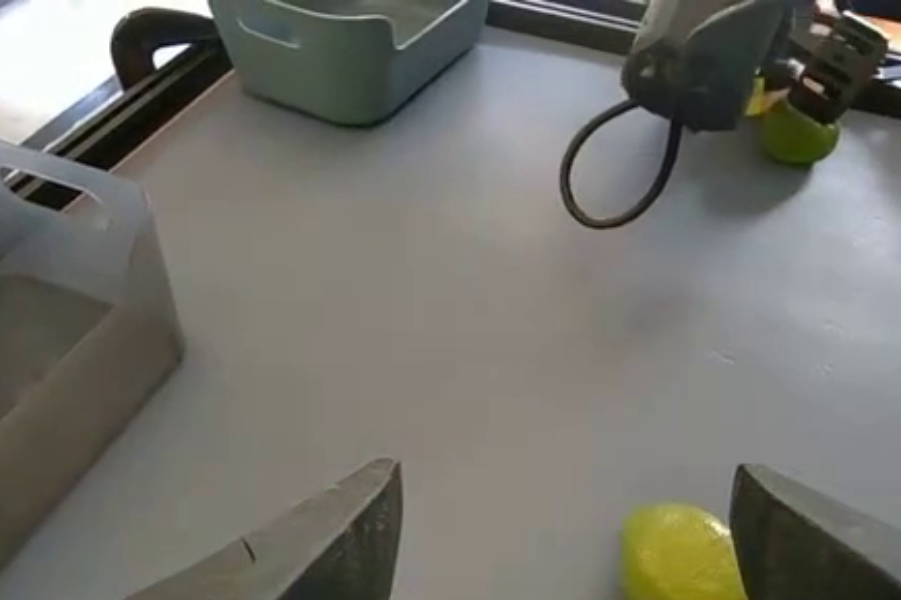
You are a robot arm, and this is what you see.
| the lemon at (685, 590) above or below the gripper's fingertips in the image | below |
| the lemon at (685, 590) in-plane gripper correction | right: 5.5 cm, then down: 9.2 cm |
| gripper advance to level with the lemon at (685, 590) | 9.6 cm |
